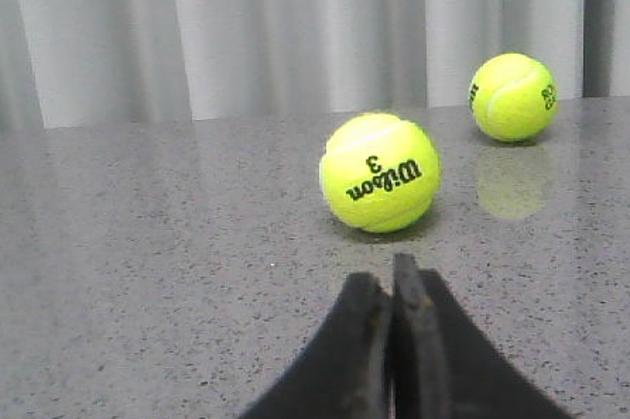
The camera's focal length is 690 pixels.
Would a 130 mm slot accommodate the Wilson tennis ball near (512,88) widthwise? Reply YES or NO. YES
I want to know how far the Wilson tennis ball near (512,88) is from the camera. Looks like 20.1 in.
